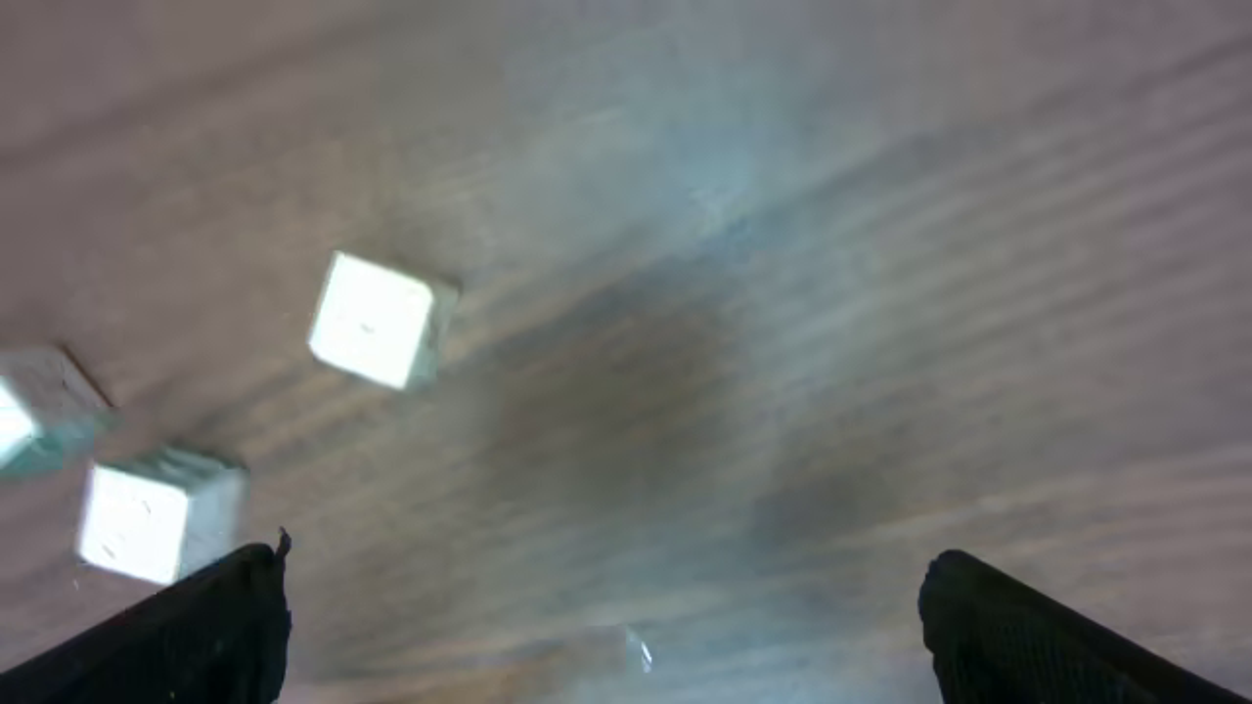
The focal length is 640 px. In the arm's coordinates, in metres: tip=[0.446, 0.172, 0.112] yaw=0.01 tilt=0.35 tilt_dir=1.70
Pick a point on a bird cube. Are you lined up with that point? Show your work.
Bird cube: at (53, 409)
Spot straight below the gripper: (637, 427)
Offset right in the image ≈ -0.190 m
Offset up in the image ≈ 0.005 m
Image right, in the arm's axes = (cos(yaw), sin(yaw)) = (cos(0.01), sin(0.01)) = (1.000, 0.010)
Image up, in the arm's axes = (-sin(yaw), cos(yaw)) = (-0.010, 1.000)
Move = offset right * image right + offset up * image up = -0.190 * (1.000, 0.010) + 0.005 * (-0.010, 1.000) = (-0.190, 0.003) m
New position = tip + move = (0.446, 0.172) + (-0.190, 0.003) = (0.256, 0.175) m
Distance to move = sqrt((-0.190)^2 + 0.003^2) = 0.190 m
Lined up (within 0.02 m)? 0.190 >= 0.02, so no
